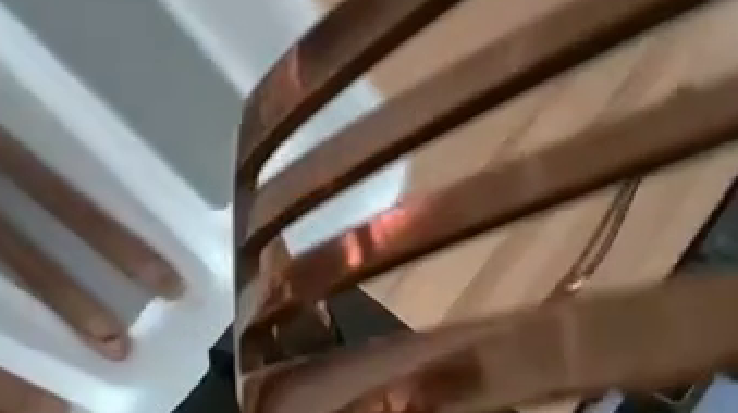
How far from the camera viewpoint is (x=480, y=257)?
37.6 cm

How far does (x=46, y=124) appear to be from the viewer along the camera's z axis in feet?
0.620

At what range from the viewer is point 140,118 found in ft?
0.683

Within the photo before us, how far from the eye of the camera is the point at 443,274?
360mm

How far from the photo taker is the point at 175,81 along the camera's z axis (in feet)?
0.702

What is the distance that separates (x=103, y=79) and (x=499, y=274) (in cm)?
25.6

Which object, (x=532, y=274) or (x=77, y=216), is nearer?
(x=77, y=216)

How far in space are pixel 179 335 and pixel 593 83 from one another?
27.1 cm

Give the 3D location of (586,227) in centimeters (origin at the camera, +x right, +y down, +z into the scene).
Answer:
(12.7, 1.2, 44.2)

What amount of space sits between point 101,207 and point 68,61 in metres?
0.046

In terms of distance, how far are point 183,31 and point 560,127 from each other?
24.0cm

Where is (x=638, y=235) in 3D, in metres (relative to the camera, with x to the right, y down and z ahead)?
(0.174, 0.019, 0.493)

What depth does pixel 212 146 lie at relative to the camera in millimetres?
230

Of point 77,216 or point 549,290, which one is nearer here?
point 77,216

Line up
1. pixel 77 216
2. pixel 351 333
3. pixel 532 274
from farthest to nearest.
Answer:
pixel 532 274
pixel 77 216
pixel 351 333

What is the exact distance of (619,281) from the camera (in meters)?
0.494

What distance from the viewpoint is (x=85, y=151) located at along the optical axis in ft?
0.653
